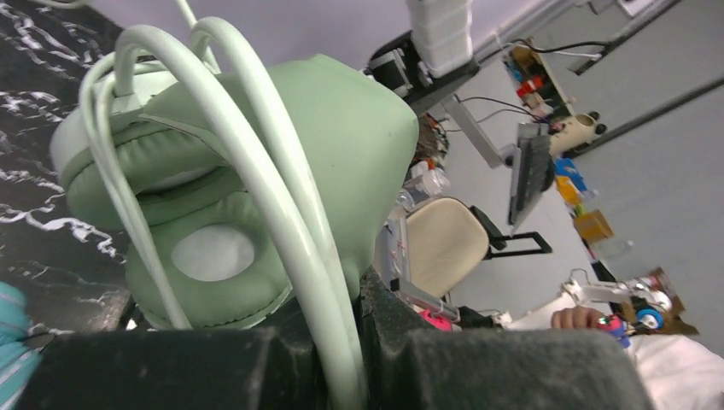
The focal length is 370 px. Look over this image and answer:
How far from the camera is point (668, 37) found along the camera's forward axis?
2.568m

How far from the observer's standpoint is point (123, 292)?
1.482 ft

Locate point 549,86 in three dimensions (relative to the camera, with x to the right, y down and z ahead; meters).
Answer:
(1.669, -1.049, 3.145)

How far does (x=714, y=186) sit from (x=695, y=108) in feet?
1.854

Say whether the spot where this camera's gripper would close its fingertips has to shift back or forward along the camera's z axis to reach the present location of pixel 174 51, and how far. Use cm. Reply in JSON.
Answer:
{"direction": "back", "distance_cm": 7.1}

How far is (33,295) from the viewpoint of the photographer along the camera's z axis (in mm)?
389

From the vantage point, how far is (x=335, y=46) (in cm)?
68.7

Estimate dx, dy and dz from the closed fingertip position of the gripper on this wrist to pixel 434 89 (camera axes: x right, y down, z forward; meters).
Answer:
(0.103, -0.169, 0.317)

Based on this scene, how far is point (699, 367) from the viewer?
0.804 m

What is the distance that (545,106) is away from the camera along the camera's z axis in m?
3.023

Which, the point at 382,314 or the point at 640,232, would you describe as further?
the point at 640,232

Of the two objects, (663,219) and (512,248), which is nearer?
(512,248)

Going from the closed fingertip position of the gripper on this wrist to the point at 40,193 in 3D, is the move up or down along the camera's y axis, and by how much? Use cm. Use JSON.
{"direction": "up", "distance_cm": 3.6}

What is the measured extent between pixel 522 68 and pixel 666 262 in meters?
2.149

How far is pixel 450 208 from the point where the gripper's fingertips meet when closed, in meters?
1.242

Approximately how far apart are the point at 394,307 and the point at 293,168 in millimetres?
40

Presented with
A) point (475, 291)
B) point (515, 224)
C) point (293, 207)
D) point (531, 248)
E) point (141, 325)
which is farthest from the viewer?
point (475, 291)

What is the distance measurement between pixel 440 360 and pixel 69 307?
50.6 centimetres

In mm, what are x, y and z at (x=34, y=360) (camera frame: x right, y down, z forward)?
(-283, 133, 321)

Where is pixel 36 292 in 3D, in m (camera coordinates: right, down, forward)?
(-0.343, 0.090, 0.391)

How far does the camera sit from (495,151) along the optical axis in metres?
0.809

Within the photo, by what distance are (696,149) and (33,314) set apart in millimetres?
2987

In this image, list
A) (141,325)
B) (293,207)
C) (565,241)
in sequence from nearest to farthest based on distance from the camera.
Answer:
(293,207) < (141,325) < (565,241)

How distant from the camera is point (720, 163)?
2049 millimetres

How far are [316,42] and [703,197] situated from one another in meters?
2.438

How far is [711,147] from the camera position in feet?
6.917

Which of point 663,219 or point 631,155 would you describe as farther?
point 631,155
